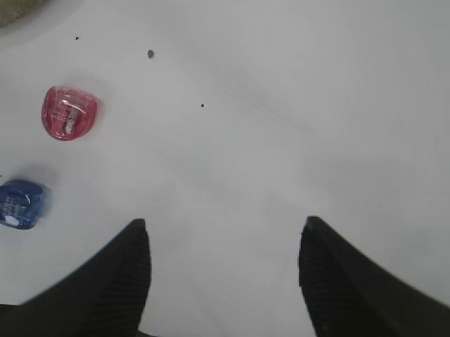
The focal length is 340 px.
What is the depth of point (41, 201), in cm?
29.2
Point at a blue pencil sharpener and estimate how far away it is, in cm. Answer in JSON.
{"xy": [21, 196], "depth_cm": 28.1}
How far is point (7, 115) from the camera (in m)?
0.29
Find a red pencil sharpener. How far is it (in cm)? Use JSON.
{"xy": [69, 108], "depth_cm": 26.9}
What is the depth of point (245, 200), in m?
0.31
